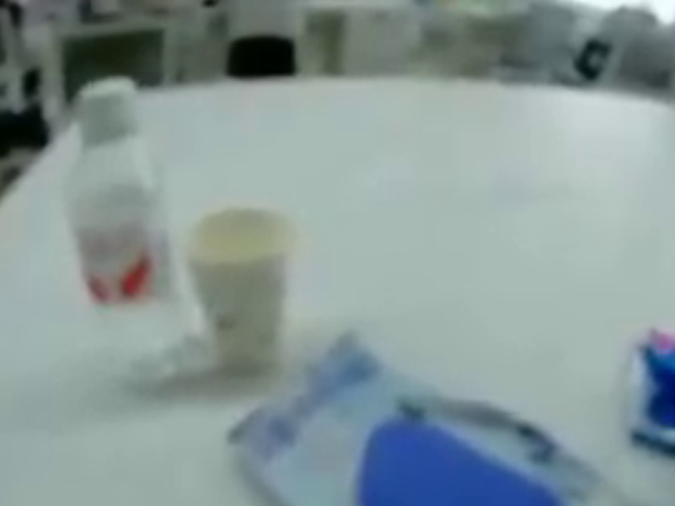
Note to self: check how much farther the surface at (x=271, y=163) is from the camera than the surface at (x=198, y=256). Report lengths in metres.
Answer: Roughly 0.35 m.
Pick the farther one: the surface at (x=241, y=31) or the surface at (x=552, y=261).
Answer: It's the surface at (x=241, y=31).
How far does the surface at (x=615, y=87) sit from the surface at (x=552, y=261) in metres?
Answer: I'd say 2.03 m.
